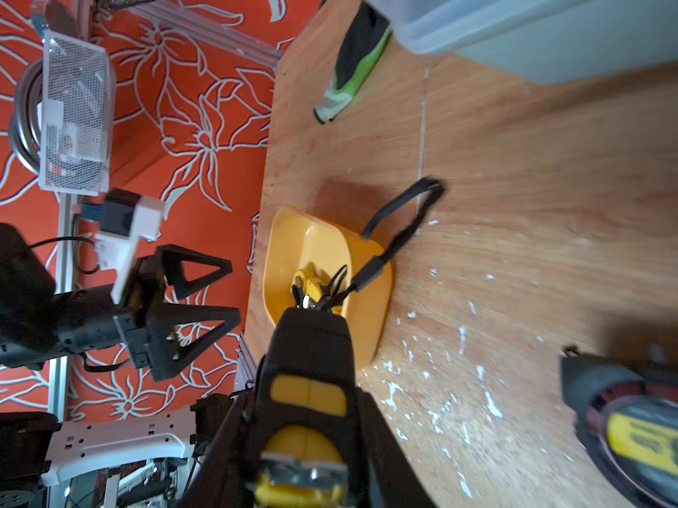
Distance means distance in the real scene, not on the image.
spatial distance the spot at (568, 155) to the spot at (390, 329) ... 0.19 m
depth reading for the spot at (13, 248) ... 0.20 m
Euclidean distance the spot at (313, 460) to the spot at (13, 248) ... 0.30 m
the spot at (472, 282) compared to the spot at (415, 277), nearer ... the spot at (472, 282)
distance between the spot at (242, 127) and the spot at (472, 282) ... 0.73 m
